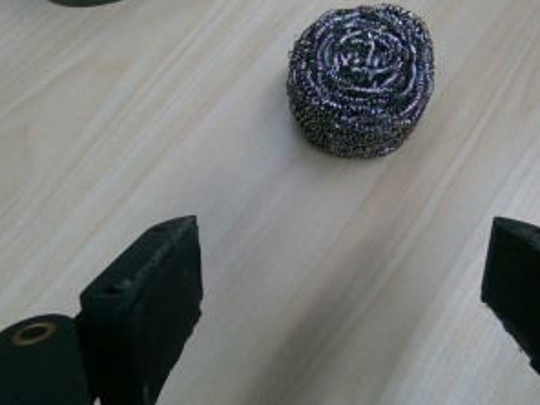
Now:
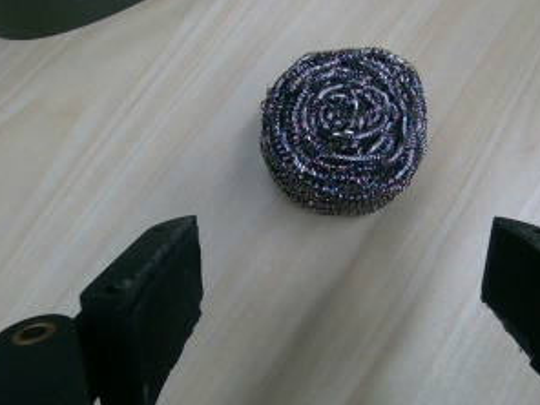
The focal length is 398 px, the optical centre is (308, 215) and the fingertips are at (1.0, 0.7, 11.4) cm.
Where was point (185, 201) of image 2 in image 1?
[215, 143]
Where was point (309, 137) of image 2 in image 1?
[330, 73]
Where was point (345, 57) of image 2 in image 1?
[364, 11]
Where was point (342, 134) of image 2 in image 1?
[360, 69]
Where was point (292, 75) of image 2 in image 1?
[318, 26]
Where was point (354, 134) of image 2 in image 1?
[370, 70]
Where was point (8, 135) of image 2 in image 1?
[62, 85]
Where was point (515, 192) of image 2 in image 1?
[515, 145]
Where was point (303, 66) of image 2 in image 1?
[327, 18]
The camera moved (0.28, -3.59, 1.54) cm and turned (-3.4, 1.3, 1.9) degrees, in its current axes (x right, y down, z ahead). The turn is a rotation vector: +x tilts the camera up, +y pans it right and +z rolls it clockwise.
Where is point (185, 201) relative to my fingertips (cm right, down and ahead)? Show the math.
In image 1: (215, 143)
Lens distortion: small
Corrected for the turn = (215, 143) rotated by (3.4, -1.3, -1.9) degrees = (201, 121)
Shift in y = 121 - 201 = -80 px
Pixels from centre = 121 - 215 = -94 px
Depth = (focal length * move down - pixels from centre * move ahead) / shift = (398 * (-3.59) - (-94) * 1.54) / (-80) = (-1428.82 - (-144.76)) / (-80) = -1284.06 / (-80) = 16.1 cm
Right of the camera = (x - centre x) * depth / focal length = (185 - 308) * 16.1 / 398 = -5.0 cm
Down from the camera = (y - centre y) * depth / focal length = (201 - 215) * 16.1 / 398 = -0.6 cm
Offset = (right, down, depth) - fingertips = (-5.0, -0.6, 16.1) - (1.0, 0.7, 11.4) = (-6.0, -1.3, 4.7) cm
Is that point where the fingertips would close? no
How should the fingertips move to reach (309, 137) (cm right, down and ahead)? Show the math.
In image 1: (330, 73)
Lens distortion: small
Corrected for the turn = (330, 73) rotated by (3.4, -1.3, -1.9) degrees = (316, 45)
Shift in y = 45 - 137 = -92 px
Pixels from centre = 45 - 215 = -170 px
Depth = (focal length * move down - pixels from centre * move ahead) / shift = (398 * (-3.59) - (-170) * 1.54) / (-92) = (-1428.82 - (-261.8)) / (-92) = -1167.02 / (-92) = 12.7 cm
Right of the camera = (x - centre x) * depth / focal length = (309 - 308) * 12.7 / 398 = 0.0 cm
Down from the camera = (y - centre y) * depth / focal length = (137 - 215) * 12.7 / 398 = -2.5 cm
Offset = (right, down, depth) - fingertips = (0.0, -2.5, 12.7) - (1.0, 0.7, 11.4) = (-1.0, -3.2, 1.3) cm
Is that point where the fingertips would close? no
